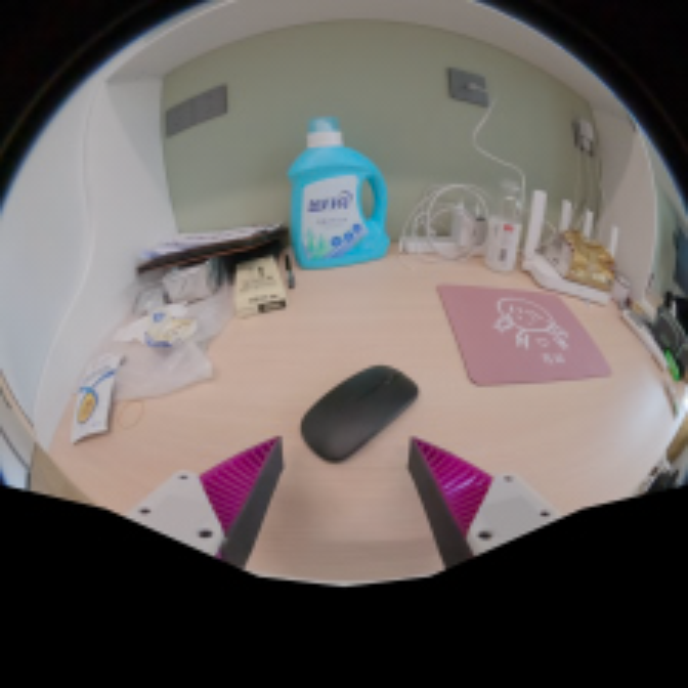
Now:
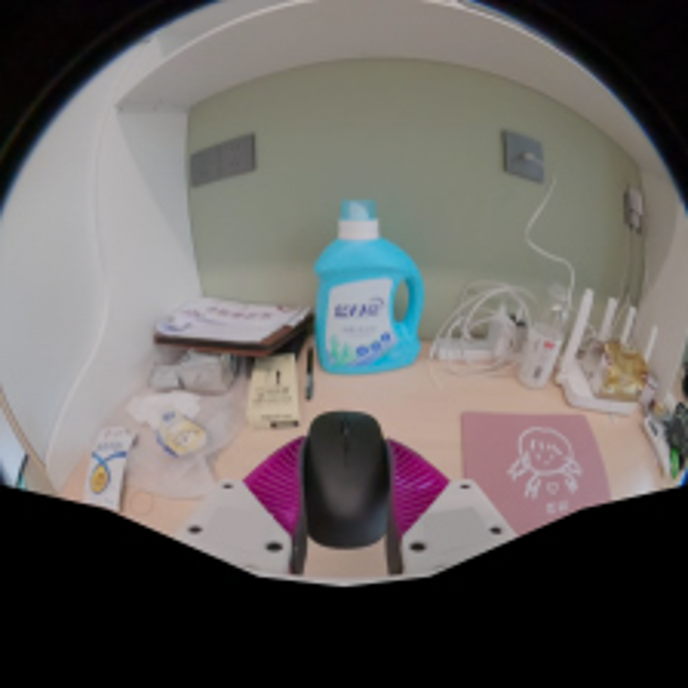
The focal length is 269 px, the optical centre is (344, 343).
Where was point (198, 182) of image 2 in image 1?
[173, 132]
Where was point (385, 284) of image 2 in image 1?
[352, 179]
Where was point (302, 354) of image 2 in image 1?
[280, 258]
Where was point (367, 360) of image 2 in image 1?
[341, 250]
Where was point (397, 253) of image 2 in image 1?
[360, 156]
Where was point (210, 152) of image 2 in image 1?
[184, 105]
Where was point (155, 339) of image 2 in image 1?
[137, 270]
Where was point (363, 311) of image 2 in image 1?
[334, 204]
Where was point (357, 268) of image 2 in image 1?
[327, 167]
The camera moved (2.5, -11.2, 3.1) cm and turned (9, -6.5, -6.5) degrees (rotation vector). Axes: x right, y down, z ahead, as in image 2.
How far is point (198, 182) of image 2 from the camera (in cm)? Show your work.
Match in image 1: (173, 132)
Lens distortion: too large to triangulate
Estimated depth ≈ 45.4 cm
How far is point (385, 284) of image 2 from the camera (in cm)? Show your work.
Match in image 1: (352, 179)
Lens distortion: too large to triangulate
Estimated depth ≈ 38.4 cm
